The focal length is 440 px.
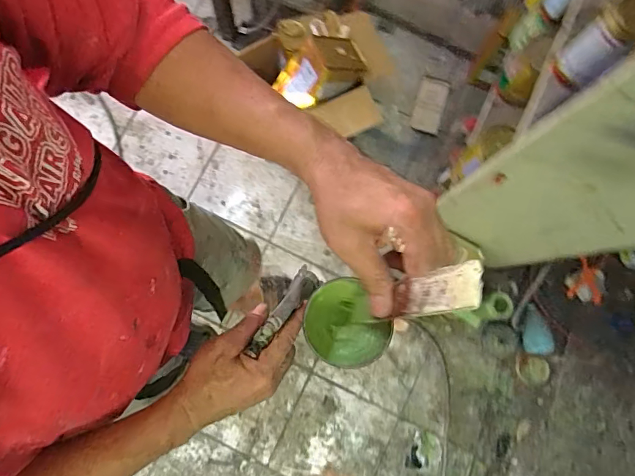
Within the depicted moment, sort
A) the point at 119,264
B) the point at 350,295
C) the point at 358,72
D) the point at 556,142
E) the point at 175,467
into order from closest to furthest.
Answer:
1. the point at 119,264
2. the point at 350,295
3. the point at 556,142
4. the point at 358,72
5. the point at 175,467

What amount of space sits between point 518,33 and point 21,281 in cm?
109.8

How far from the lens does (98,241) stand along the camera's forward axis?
30.4cm

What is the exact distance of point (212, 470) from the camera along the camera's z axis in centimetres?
127.9

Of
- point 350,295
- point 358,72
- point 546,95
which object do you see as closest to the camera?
point 350,295

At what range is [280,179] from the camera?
1.43 meters

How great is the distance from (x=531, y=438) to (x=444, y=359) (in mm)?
344

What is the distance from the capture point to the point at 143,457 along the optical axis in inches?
15.17

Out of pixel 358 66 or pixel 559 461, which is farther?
pixel 559 461

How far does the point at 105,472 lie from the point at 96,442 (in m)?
0.03

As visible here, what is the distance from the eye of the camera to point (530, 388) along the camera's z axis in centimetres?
134.6

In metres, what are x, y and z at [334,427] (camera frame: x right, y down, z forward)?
(0.049, 0.559, 1.314)

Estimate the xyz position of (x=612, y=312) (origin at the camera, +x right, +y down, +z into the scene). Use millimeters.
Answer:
(918, 233, 1404)

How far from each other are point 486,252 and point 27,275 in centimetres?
111.9

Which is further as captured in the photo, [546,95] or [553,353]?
[553,353]

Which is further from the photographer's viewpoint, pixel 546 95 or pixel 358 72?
pixel 358 72

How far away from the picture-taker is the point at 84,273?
0.29m

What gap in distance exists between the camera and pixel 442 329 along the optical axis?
1372 millimetres

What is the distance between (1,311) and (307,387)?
1180 millimetres

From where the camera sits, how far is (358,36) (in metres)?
1.26

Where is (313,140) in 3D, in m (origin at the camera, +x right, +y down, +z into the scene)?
(-0.003, -0.075, 0.341)

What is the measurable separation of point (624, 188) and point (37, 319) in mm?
730

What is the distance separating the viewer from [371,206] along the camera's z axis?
31.9 centimetres
